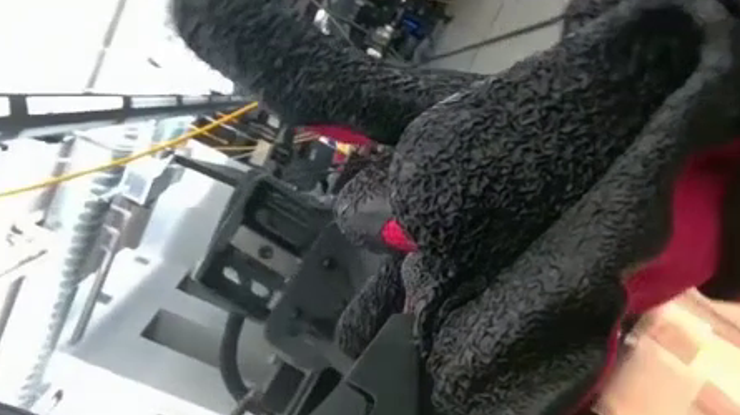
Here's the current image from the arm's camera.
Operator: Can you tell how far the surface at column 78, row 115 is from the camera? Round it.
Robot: 2.8 m
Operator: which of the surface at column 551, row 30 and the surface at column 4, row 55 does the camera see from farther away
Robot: The surface at column 551, row 30
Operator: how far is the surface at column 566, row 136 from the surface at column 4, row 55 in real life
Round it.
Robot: 3.8 m
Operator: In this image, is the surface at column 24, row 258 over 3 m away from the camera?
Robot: Yes
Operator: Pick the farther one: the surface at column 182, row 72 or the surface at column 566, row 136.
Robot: The surface at column 182, row 72
